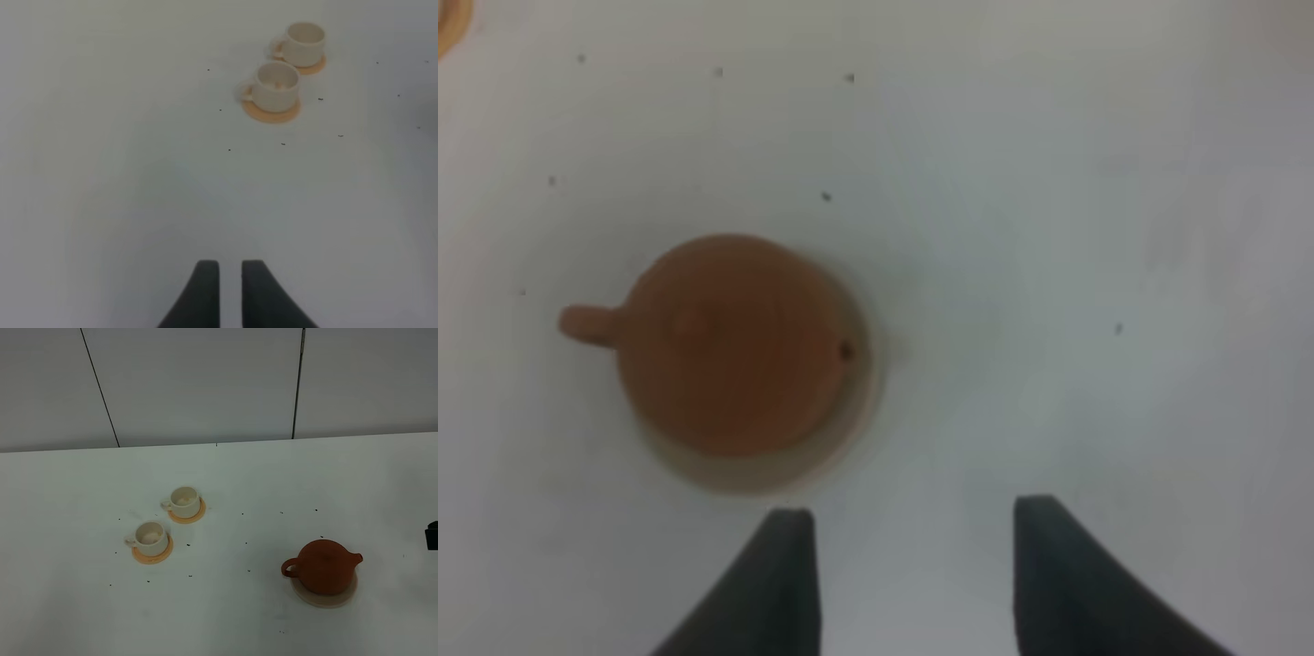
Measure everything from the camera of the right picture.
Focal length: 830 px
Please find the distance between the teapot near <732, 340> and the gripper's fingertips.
19.3 cm
